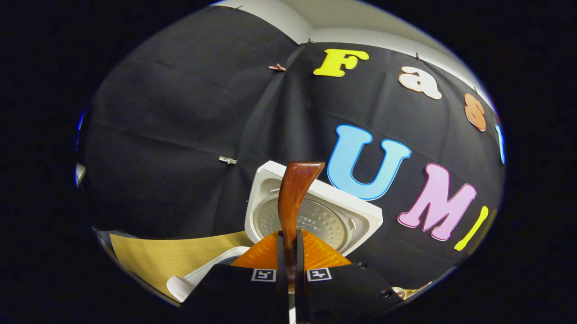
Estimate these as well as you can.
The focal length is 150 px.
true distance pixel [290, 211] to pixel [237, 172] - 0.71 m
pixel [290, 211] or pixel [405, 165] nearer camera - pixel [290, 211]
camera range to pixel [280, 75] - 0.67 m
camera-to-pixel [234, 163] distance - 0.76 m
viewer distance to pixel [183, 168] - 0.78 m
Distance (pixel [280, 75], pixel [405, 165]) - 0.80 m
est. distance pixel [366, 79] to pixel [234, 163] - 0.86 m
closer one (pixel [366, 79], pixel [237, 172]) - pixel [366, 79]
